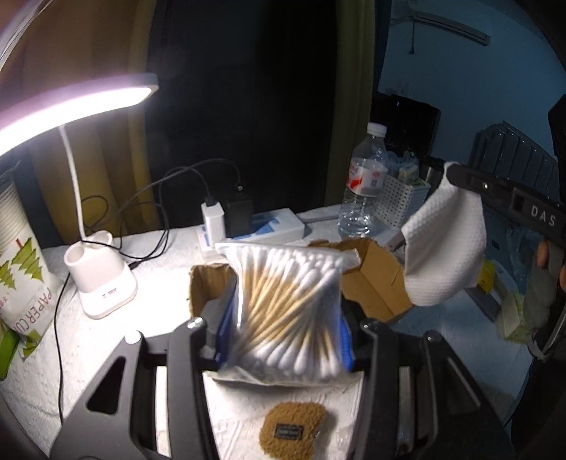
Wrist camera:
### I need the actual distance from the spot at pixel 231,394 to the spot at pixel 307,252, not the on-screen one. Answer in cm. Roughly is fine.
Around 19 centimetres.

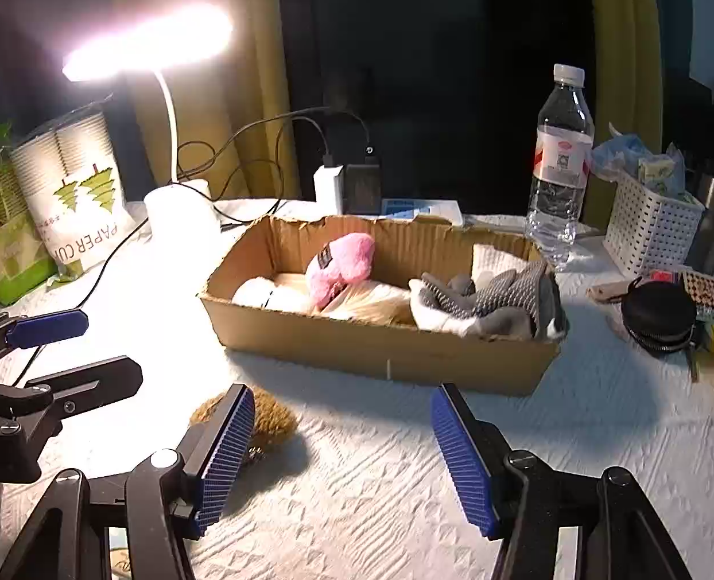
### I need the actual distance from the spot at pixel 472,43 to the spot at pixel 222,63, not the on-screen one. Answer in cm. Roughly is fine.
Around 56 centimetres.

